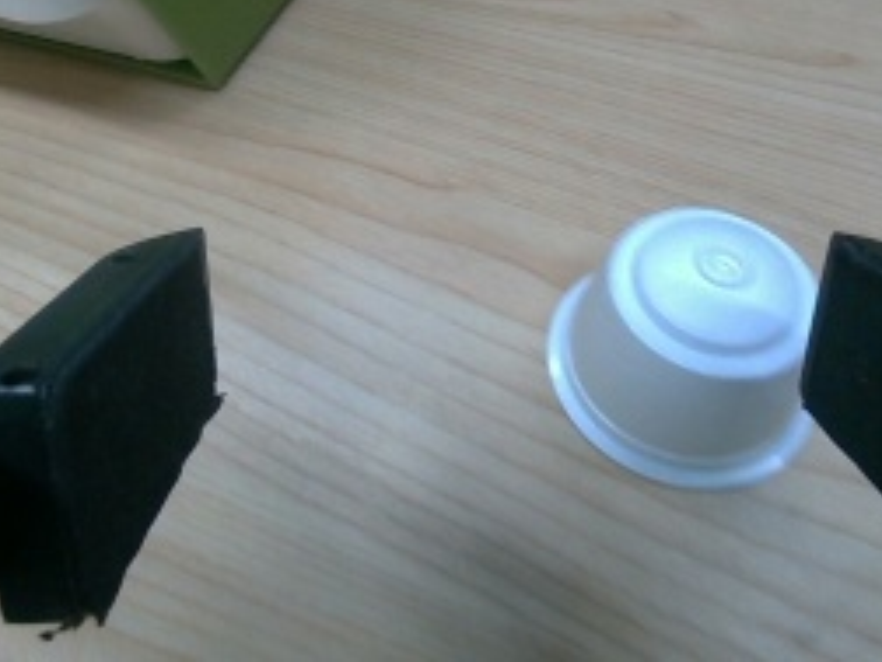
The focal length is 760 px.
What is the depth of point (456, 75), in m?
0.218
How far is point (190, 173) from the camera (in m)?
0.195
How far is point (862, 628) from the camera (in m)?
0.126
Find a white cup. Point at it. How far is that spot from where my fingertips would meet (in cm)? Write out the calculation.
Where the fingertips would meet: at (493, 285), depth: about 11.2 cm
White cup: at (677, 338), depth: about 12.9 cm
Forward = object depth - fingertip depth = 12.9 - 11.2 = 1.7 cm
Right of the fingertips: about 3.3 cm
Down from the fingertips: about 1.0 cm
Total distance = sqrt(forward^2 + right^2 + down^2) = sqrt(1.7^2 + 3.3^2 + 1.0^2) = 3.8 cm
